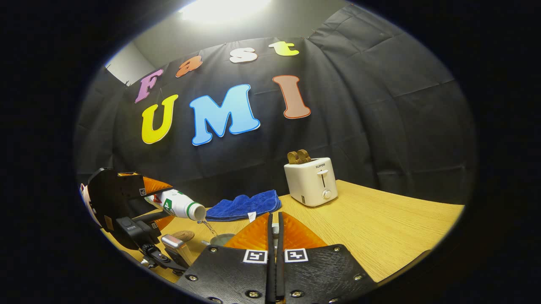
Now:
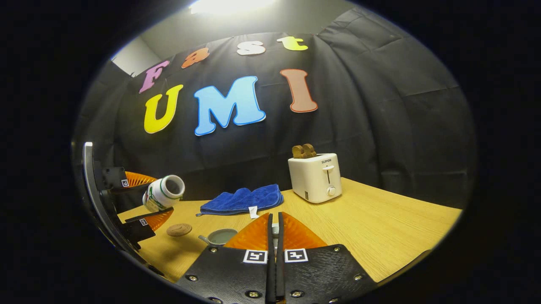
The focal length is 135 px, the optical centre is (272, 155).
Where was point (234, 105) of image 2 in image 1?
[229, 114]
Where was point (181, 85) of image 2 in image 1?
[176, 95]
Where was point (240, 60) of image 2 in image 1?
[233, 68]
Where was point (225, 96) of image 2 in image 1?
[219, 105]
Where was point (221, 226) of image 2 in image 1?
[222, 232]
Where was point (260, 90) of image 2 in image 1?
[253, 99]
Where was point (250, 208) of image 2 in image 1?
[249, 214]
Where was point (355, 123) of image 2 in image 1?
[348, 126]
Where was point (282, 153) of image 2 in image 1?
[277, 159]
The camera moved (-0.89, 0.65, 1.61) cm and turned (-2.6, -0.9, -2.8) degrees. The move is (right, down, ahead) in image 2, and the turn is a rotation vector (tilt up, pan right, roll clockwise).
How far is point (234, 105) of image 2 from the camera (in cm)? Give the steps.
In image 1: (229, 114)
Lens distortion: too large to triangulate
Depth: about 64.2 cm
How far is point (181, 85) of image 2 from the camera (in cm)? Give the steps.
In image 1: (176, 95)
Lens distortion: too large to triangulate
Depth: about 61.7 cm
